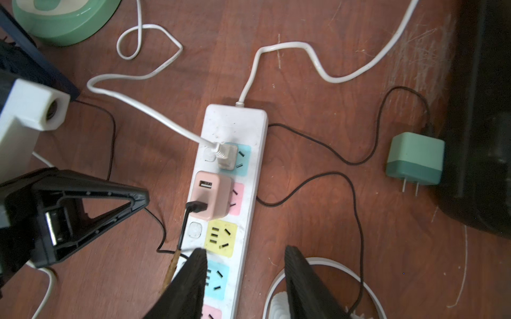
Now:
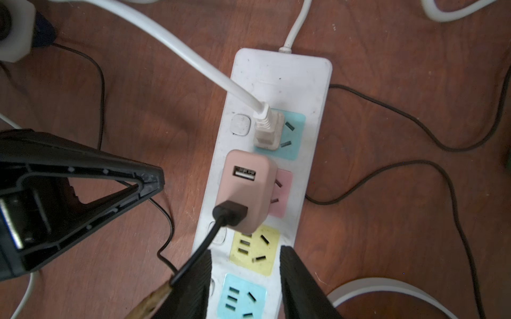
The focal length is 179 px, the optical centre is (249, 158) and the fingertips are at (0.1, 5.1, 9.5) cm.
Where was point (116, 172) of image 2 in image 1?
[116, 194]
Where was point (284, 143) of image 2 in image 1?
[238, 165]
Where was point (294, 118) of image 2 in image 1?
[244, 148]
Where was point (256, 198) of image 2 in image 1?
[212, 198]
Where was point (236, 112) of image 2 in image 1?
[206, 146]
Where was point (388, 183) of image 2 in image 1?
[314, 189]
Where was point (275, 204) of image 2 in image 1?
[233, 206]
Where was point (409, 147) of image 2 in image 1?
[325, 163]
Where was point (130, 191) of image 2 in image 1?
[125, 206]
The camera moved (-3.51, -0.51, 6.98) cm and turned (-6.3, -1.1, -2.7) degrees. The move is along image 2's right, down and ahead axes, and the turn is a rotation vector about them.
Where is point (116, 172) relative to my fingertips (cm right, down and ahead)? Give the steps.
In image 1: (116, 194)
Lens distortion: small
With the camera's turn undone = (116, 194) rotated by (6.3, 1.1, 2.7) degrees = (122, 168)
Shift in x = 122 − 116 = 6 px, too small to triangulate
Estimated depth ≈ 11.3 cm
Right of the camera = (x − centre x) × depth / focal length = (116 − 249) × 11.3 / 179 = -8.4 cm
Down from the camera = (y − centre y) × depth / focal length = (172 − 158) × 11.3 / 179 = 0.9 cm
Offset = (right, down, depth) − fingertips = (-8.4, 0.9, 11.3) − (0.1, 5.1, 9.5) = (-8.5, -4.2, 1.8) cm
If I closed now, would that point be between the fingertips? no
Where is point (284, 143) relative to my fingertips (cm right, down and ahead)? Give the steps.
In image 1: (238, 165)
Lens distortion: small
With the camera's turn undone = (238, 165) rotated by (6.3, 1.1, 2.7) degrees = (242, 145)
Shift in x = 242 − 284 = -42 px
Pixels from centre = 242 − 249 = -7 px
Depth = (focal length × move right − pixels from centre × move ahead) / shift = (179 × (-3.51) − (-7) × 6.98) / (-42) = (-628.29 − (-48.86)) / (-42) = -579.43 / (-42) = 13.8 cm
Right of the camera ≈ 2.7 cm
Down from the camera ≈ -1.0 cm
Offset = (right, down, depth) − fingertips = (2.7, -1.0, 13.8) − (0.1, 5.1, 9.5) = (2.6, -6.1, 4.3) cm
If I closed now, would that point be between the fingertips? no
